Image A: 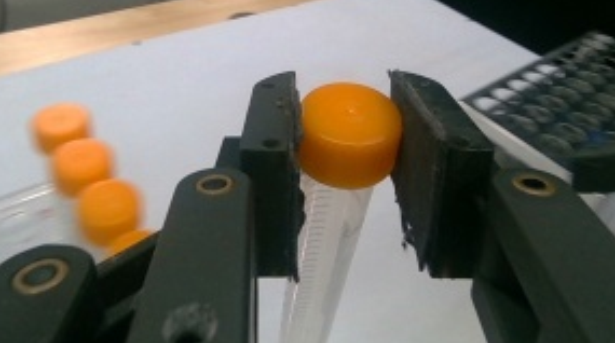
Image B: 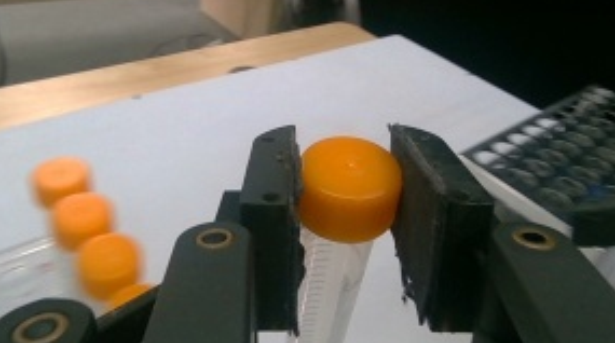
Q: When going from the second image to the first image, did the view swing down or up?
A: down
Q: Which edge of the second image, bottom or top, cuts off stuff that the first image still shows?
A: bottom
